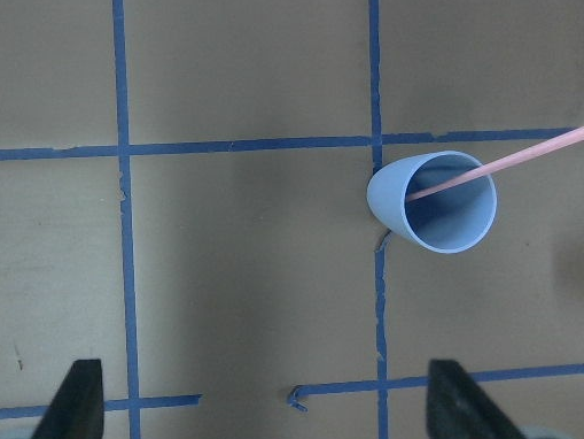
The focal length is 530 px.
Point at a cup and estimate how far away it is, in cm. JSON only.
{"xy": [430, 206], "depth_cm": 48.9}
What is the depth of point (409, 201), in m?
0.512
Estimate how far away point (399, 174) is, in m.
0.430
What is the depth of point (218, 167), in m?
0.497
